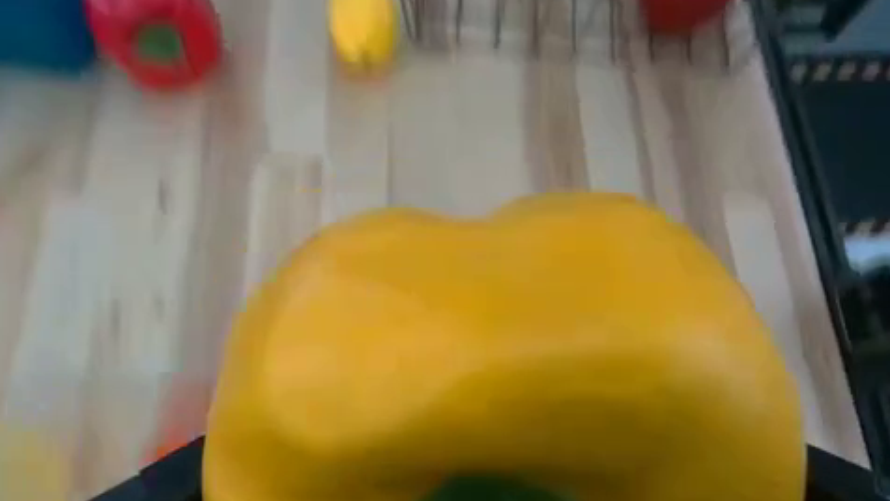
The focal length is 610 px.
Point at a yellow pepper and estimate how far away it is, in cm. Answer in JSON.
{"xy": [505, 432], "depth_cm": 6.5}
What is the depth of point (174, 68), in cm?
39.3
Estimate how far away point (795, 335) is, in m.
0.367
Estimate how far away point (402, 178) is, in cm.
39.7
